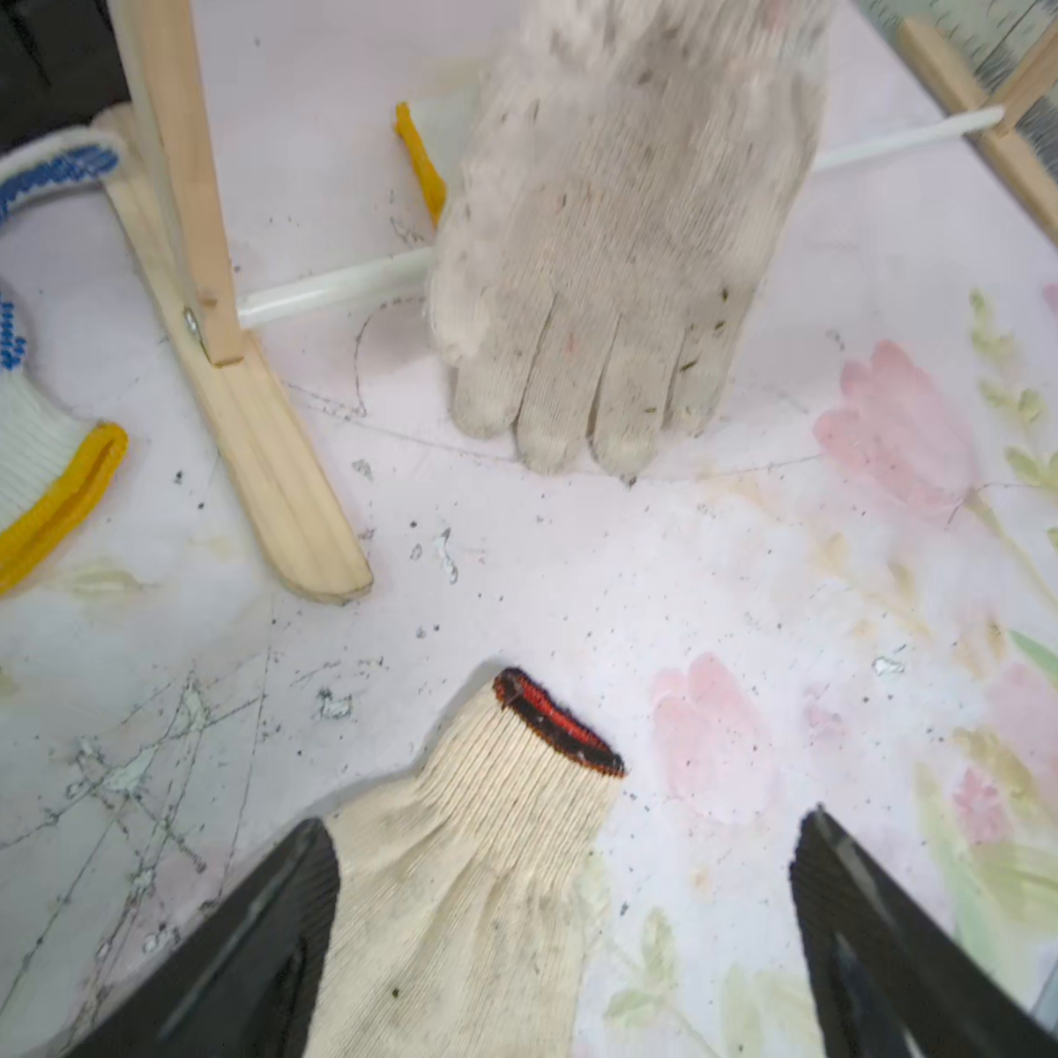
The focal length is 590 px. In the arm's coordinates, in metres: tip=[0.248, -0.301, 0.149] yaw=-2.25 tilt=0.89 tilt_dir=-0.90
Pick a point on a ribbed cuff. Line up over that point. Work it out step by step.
Ribbed cuff: pixel (538, 759)
Spot straight below the gripper: (468, 811)
Offset right in the picture ≈ 0.025 m
Offset up in the picture ≈ 0.017 m
Picture right, in the arm's axes = (cos(yaw), sin(yaw)) = (cos(-2.25), sin(-2.25)) = (-0.628, -0.778)
Picture up, in the arm's axes = (-sin(yaw), cos(yaw)) = (0.778, -0.628)
Move = offset right · picture right + offset up · picture up = 0.025 · (-0.628, -0.778) + 0.017 · (0.778, -0.628) = (-0.002, -0.030) m
Goal = tip + move = (0.248, -0.301) + (-0.002, -0.030) = (0.246, -0.331) m
Length of the move = √((-0.002)² + (-0.030)²) = 0.030 m
Lined up before moving (within 0.02 m)? 0.030 ≥ 0.02, so no
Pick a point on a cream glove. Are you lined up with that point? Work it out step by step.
Cream glove: pixel (464, 878)
Spot straight below the gripper: (468, 811)
Offset right in the picture ≈ 0.000 m
Offset up in the picture ≈ -0.021 m
Picture right, in the arm's axes = (cos(yaw), sin(yaw)) = (cos(-2.25), sin(-2.25)) = (-0.628, -0.778)
Picture up, in the arm's axes = (-sin(yaw), cos(yaw)) = (0.778, -0.628)
Move = offset right · picture right + offset up · picture up = 0.000 · (-0.628, -0.778) + (-0.021) · (0.778, -0.628) = (-0.016, 0.013) m
Goal = tip + move = (0.248, -0.301) + (-0.016, 0.013) = (0.232, -0.288) m
Length of the move = √((-0.016)² + 0.013²) = 0.021 m
Lined up (within 0.02 m)? 0.021 ≥ 0.02, so no
